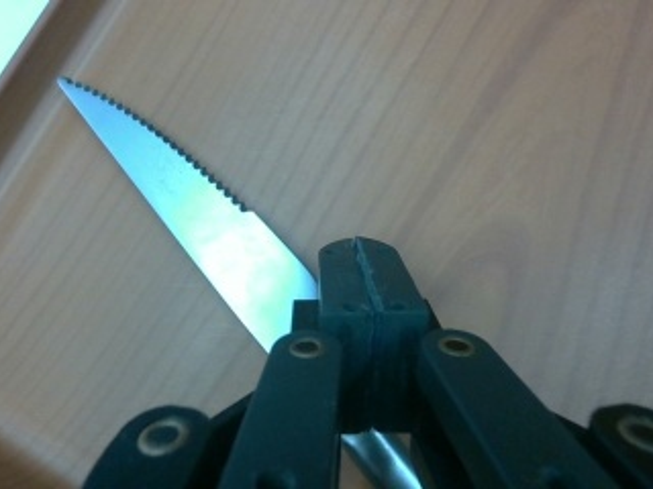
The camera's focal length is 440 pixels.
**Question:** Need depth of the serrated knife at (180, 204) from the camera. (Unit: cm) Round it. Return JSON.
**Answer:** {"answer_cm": 11}

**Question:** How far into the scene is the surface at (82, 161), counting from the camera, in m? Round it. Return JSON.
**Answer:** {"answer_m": 0.13}

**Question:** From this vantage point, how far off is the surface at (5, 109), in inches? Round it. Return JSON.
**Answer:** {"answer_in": 5}

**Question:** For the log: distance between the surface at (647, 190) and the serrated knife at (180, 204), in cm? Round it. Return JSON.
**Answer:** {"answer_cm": 12}

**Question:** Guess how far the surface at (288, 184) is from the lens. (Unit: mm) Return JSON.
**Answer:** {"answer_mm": 121}

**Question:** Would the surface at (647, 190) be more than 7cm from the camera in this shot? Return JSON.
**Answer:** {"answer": true}

